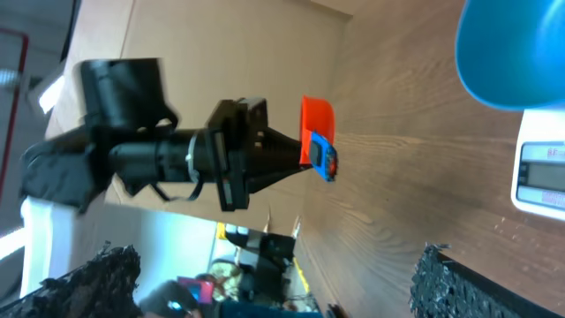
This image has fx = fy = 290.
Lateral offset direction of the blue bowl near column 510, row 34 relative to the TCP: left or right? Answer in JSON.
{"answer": "right"}
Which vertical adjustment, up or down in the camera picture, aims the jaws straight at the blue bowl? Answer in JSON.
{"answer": "up"}
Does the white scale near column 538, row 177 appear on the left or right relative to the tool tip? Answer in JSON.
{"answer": "right"}
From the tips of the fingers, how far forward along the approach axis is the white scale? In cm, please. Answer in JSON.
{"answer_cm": 15.0}
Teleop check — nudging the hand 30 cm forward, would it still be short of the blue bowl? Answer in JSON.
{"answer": false}
